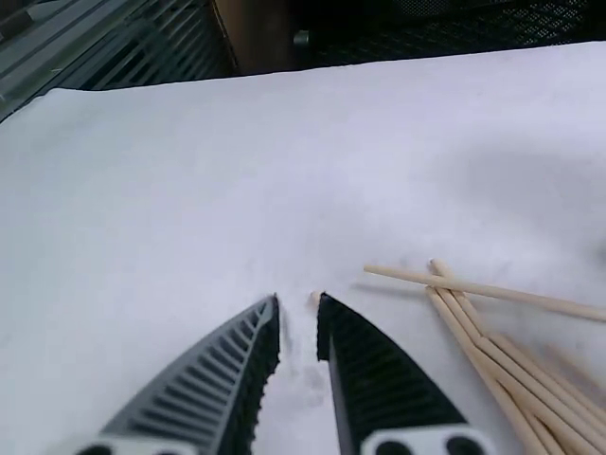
[INFO] the spot at (165,388)–the spot at (407,147) distance (meters): 0.275
[INFO] straight-line distance the spot at (462,240) to the spot at (54,339) (meters): 0.253
[INFO] the spot at (446,337) depth (meters): 0.210
[INFO] the spot at (165,388) depth (meters): 0.092
